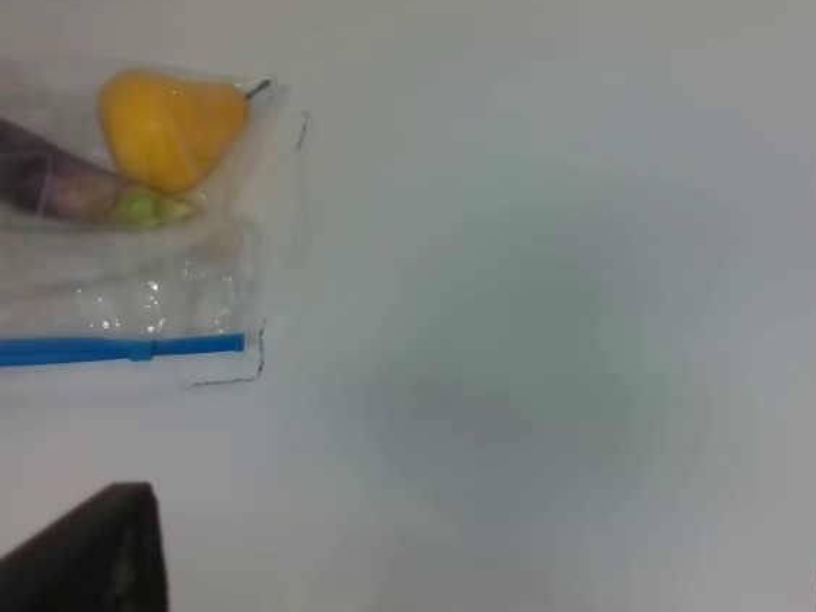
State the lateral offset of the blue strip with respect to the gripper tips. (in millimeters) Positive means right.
-212
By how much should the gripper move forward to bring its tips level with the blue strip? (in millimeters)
330
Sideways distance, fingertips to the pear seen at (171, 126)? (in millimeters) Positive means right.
-156
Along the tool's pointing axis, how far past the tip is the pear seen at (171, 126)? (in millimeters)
408
